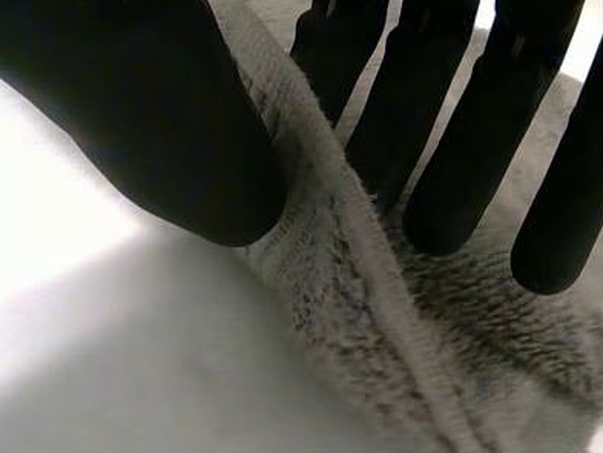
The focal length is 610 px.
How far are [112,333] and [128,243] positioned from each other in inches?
1.66

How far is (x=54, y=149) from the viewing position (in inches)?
11.28

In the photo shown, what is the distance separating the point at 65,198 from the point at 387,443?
0.173m

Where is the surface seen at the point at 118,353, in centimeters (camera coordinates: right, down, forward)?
(-7.1, 5.0, 24.1)

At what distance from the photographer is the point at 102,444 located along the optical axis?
22.1cm

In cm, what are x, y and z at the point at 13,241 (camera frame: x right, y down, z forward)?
(-11.7, 0.7, 25.8)

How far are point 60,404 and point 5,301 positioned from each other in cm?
4.8

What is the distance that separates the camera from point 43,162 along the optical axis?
0.922ft

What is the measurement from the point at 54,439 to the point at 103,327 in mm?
46

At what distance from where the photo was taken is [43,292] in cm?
24.9

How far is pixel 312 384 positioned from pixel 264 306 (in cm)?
4.0

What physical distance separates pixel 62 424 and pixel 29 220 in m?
0.089

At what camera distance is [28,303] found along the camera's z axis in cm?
24.5

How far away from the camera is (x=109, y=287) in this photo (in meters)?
0.255

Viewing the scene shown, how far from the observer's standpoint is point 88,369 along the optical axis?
23.5 cm

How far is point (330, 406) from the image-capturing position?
0.245m

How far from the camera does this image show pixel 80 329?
244mm

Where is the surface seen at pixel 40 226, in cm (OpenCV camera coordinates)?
(-10.9, 0.0, 26.4)
